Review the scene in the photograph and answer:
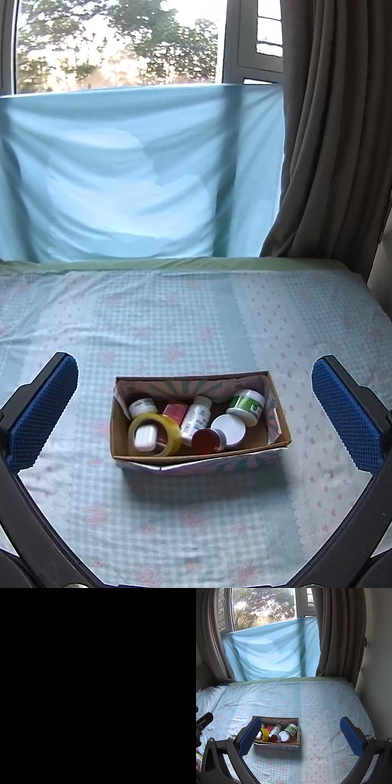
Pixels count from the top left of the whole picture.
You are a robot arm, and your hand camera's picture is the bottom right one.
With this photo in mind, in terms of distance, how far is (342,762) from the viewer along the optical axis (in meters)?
0.323

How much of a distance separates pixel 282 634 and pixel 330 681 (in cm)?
73.0

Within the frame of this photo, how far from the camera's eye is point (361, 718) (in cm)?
52.0

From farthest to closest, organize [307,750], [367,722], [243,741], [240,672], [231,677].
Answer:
1. [240,672]
2. [231,677]
3. [367,722]
4. [307,750]
5. [243,741]

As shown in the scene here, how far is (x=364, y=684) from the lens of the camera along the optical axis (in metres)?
0.764

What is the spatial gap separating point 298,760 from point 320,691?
0.590m

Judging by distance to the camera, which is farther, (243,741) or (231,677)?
(231,677)

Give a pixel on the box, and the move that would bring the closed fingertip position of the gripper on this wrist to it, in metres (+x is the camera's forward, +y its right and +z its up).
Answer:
(298, 736), offset (0.311, 0.012, -0.223)

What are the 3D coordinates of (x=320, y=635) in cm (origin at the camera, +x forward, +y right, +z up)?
(75.6, 23.7, 48.7)

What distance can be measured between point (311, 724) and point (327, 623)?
807 mm

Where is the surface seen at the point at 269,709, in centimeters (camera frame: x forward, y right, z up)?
(70.5, -19.5, -18.6)

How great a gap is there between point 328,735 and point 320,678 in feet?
1.996

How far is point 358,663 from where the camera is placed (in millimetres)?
767

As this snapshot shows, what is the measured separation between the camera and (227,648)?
0.995m

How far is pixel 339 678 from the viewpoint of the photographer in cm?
92.8

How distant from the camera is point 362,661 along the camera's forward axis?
0.737 meters

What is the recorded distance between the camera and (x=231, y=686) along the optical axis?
101.4cm

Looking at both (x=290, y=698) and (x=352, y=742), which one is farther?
(x=290, y=698)
